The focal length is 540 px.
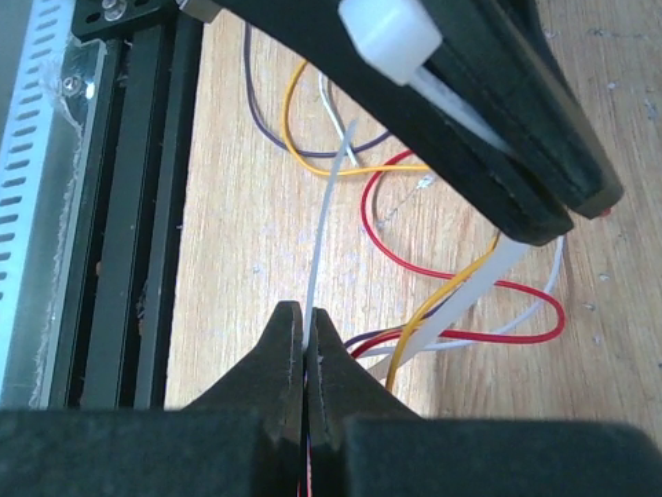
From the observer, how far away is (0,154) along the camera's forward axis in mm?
308

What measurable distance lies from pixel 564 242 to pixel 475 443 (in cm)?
17.4

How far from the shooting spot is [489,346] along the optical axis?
0.617 ft

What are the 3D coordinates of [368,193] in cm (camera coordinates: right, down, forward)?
(1.5, -2.2, 22.3)

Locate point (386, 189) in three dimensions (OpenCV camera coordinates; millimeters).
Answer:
(22, -24, 221)

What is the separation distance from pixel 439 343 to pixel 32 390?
7.48 inches

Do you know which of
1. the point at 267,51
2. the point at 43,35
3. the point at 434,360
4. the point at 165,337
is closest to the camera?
the point at 434,360

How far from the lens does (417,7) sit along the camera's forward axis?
2.42 inches

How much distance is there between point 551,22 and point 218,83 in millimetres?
155

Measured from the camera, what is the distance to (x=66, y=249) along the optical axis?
10.54 inches

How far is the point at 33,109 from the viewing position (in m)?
0.309

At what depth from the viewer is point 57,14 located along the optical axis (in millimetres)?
329

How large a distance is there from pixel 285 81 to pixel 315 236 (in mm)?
82

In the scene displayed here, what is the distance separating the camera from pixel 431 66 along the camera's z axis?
6.6 cm

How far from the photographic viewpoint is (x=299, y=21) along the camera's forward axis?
6.6 cm

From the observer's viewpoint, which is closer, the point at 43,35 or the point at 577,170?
the point at 577,170

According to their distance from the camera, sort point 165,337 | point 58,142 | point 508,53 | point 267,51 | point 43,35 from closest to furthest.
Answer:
point 508,53
point 165,337
point 267,51
point 58,142
point 43,35

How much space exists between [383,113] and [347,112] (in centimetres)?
17.4

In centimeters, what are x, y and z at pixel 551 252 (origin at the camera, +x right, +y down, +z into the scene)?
(7.7, 0.2, 19.0)

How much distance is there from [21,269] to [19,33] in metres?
0.163

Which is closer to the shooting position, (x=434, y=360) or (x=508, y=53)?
(x=508, y=53)

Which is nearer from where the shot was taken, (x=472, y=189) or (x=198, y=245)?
(x=472, y=189)

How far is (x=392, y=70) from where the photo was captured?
0.063 metres
